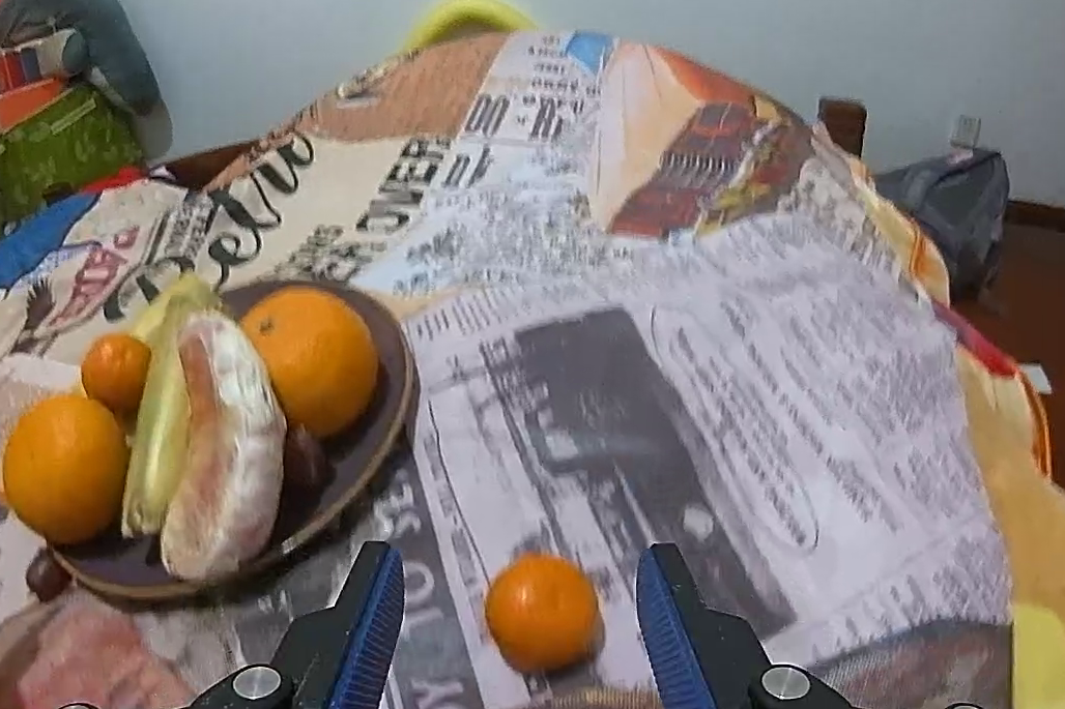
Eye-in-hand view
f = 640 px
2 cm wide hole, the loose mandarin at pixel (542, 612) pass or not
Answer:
No.
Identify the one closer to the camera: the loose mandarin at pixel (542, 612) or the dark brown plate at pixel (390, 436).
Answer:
The loose mandarin.
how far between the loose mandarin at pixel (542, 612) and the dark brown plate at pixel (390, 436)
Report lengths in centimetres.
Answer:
10.0 cm.
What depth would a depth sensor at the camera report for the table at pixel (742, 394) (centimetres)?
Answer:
26.5 cm.
